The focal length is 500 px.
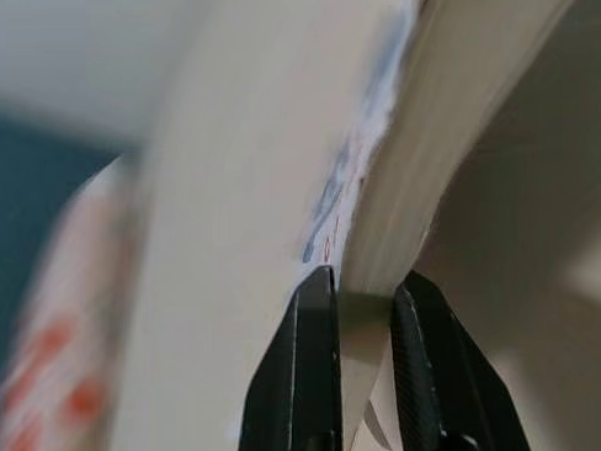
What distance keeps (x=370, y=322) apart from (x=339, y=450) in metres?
0.027

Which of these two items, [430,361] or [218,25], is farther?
[218,25]

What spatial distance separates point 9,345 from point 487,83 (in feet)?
3.130

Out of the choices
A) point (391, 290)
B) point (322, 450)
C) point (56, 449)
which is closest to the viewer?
point (322, 450)

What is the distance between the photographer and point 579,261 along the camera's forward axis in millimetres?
100

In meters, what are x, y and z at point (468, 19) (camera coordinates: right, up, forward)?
(0.024, 0.029, 0.069)

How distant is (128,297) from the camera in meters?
0.867

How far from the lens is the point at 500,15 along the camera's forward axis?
0.225ft

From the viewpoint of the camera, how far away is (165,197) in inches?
33.31

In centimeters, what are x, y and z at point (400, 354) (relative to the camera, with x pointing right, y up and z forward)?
(1.7, -2.1, 8.3)

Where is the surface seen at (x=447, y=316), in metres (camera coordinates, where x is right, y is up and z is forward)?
(0.024, -0.015, 0.082)

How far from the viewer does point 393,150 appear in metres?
0.078

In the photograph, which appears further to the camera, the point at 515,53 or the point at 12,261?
the point at 12,261

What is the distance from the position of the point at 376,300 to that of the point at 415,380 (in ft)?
0.060

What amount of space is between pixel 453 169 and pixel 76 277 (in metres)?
0.902

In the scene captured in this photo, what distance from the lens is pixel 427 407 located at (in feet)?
0.231

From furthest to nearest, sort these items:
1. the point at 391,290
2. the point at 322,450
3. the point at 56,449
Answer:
the point at 56,449, the point at 391,290, the point at 322,450

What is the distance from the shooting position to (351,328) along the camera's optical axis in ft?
0.305

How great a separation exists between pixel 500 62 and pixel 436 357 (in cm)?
4.5

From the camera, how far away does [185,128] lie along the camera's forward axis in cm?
85.4

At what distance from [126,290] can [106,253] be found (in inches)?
3.23

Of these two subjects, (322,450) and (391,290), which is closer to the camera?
(322,450)

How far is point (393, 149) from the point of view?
78 millimetres
